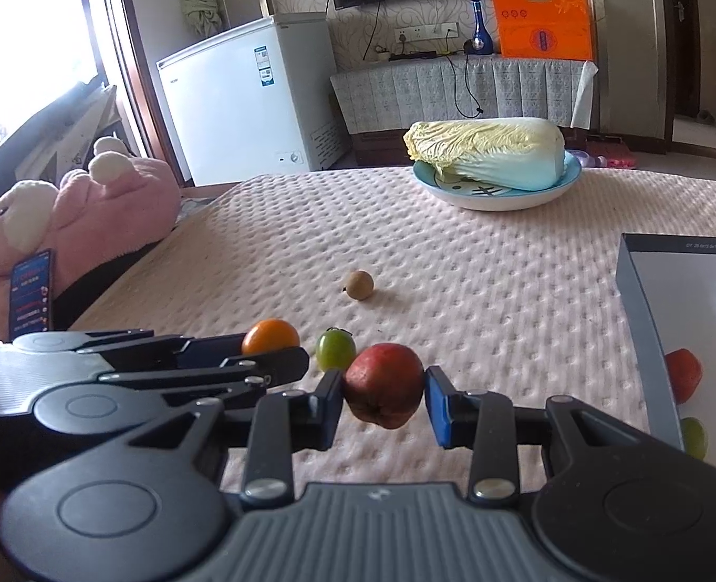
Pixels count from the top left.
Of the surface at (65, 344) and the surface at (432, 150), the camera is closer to the surface at (65, 344).
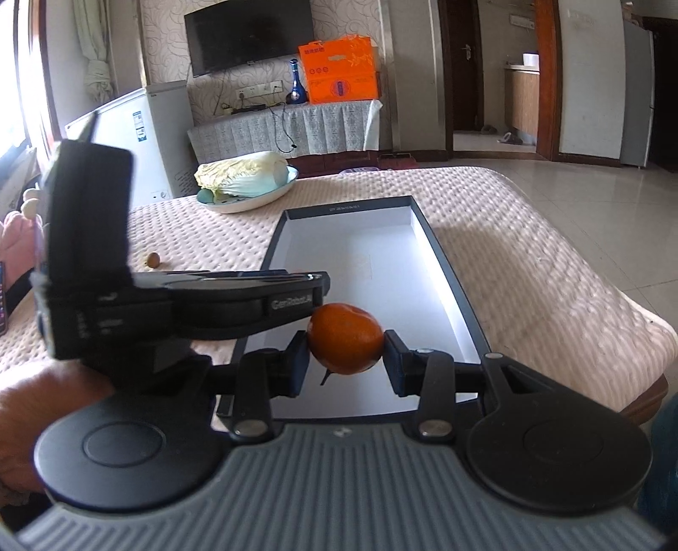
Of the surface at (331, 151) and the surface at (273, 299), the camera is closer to the surface at (273, 299).
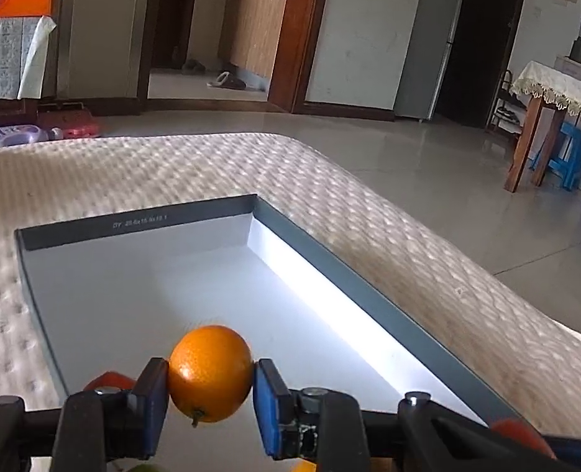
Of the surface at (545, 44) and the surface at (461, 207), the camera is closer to the surface at (461, 207).
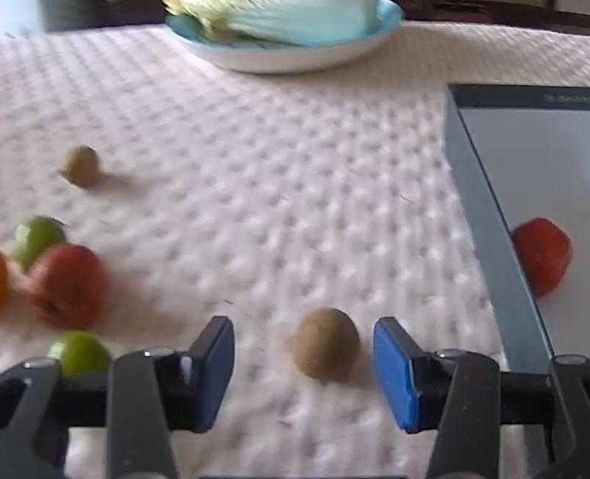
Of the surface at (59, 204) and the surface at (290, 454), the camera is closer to the surface at (290, 454).
